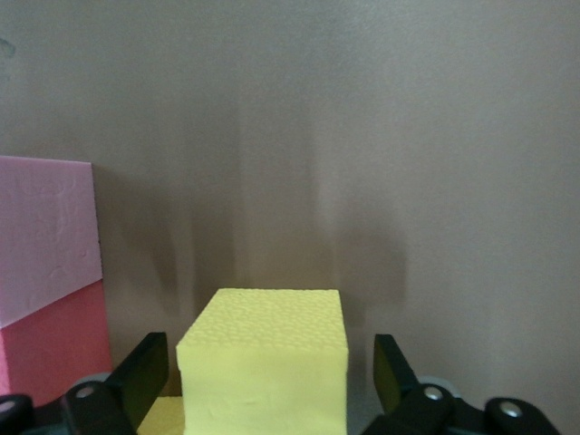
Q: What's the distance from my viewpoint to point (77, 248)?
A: 16 centimeters or so.
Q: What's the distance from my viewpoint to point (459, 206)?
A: 17 centimeters or so.
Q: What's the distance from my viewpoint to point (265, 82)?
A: 16 centimeters or so.
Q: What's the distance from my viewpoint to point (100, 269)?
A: 18 centimeters or so.
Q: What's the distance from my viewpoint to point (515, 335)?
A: 17 centimeters or so.
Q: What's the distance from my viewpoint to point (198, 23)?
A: 16 centimeters or so.
